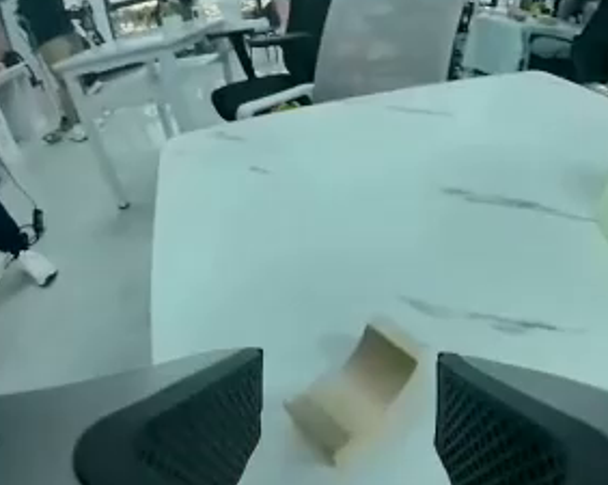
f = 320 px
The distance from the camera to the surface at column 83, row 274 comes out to 135.6 centimetres.
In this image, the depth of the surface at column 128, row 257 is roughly 140.5 centimetres.
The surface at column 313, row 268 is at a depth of 21.9 centimetres.
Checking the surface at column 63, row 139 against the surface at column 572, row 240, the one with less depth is the surface at column 572, row 240.
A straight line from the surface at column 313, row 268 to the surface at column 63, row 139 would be 352.0 centimetres long.
